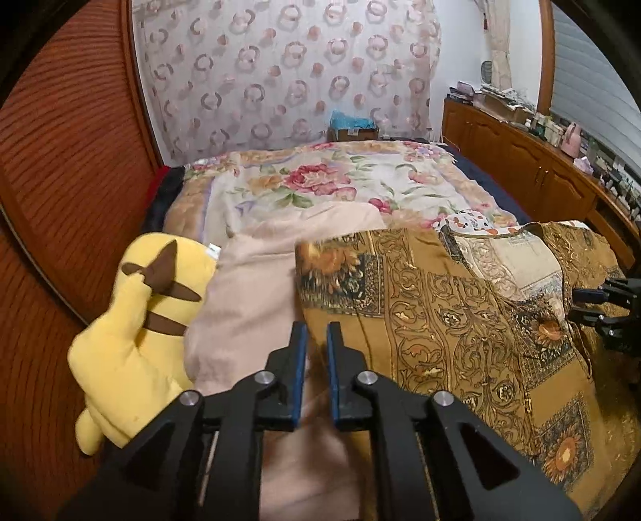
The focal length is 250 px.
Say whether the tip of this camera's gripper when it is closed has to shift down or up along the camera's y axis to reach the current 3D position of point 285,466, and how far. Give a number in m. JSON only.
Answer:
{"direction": "down", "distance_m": 0.080}

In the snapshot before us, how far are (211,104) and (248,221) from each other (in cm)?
134.8

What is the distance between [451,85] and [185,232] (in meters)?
2.310

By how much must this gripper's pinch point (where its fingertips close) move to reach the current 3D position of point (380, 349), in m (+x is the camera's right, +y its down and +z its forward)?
(0.039, 0.016, 0.011)

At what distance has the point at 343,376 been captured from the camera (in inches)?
3.23

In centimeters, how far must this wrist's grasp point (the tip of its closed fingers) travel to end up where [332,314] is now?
2.4

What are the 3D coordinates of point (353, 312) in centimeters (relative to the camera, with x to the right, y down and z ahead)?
(2.2, 2.9, 15.5)

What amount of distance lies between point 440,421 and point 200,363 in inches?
6.19

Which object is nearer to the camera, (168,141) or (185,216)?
(185,216)

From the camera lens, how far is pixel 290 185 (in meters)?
0.914

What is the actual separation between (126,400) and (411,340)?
1.025 feet

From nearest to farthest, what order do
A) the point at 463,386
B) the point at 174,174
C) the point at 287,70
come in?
1. the point at 463,386
2. the point at 174,174
3. the point at 287,70

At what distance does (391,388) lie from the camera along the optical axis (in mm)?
71

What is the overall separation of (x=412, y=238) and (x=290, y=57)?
1811 millimetres

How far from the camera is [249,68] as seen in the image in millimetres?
1267

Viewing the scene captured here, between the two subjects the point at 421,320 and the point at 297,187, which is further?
the point at 297,187

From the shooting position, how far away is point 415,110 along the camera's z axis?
5.345 ft

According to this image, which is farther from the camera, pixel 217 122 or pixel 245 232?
pixel 217 122

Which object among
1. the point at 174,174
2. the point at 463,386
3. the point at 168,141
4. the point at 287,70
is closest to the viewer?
the point at 463,386

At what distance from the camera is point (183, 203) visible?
30.27 inches

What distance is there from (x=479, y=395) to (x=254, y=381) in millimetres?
157

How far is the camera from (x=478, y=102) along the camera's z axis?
1261 mm

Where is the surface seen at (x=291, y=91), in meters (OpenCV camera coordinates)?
(-0.191, -1.267, 1.465)

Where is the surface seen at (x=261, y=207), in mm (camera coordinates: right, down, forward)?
(-190, -198, 804)

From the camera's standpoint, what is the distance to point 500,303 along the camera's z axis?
0.190m

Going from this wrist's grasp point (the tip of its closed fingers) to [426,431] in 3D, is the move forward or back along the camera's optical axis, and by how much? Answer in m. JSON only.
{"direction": "back", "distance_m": 0.072}

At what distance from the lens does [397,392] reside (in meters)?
0.069
